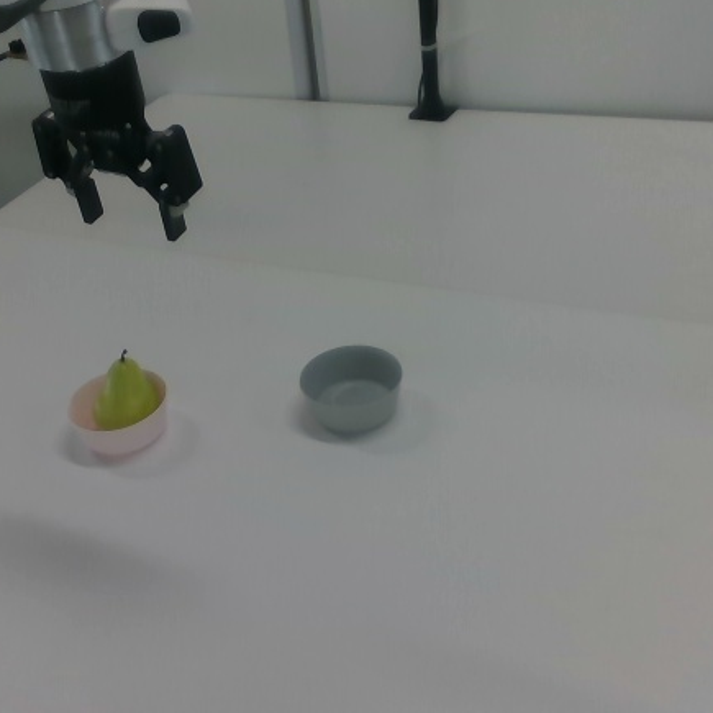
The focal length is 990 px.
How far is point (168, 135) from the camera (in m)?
0.796
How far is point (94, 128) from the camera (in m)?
0.787
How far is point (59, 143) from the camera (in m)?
0.868
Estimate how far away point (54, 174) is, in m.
0.879
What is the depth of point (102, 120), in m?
0.784
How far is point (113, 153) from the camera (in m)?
0.813
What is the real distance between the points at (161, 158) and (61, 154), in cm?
13.4
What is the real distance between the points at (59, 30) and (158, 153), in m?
0.123
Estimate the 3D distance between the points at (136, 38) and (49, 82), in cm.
7.8
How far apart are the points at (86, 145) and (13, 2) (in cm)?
18.2
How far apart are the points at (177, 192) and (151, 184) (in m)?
0.026
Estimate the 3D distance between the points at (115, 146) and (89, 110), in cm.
4.7
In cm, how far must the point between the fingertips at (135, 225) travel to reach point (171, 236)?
4.9
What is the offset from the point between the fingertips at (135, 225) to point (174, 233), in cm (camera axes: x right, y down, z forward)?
3.9, 1.0, -3.1
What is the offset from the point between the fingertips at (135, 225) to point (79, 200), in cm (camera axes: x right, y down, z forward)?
-4.9, -2.2, -0.2
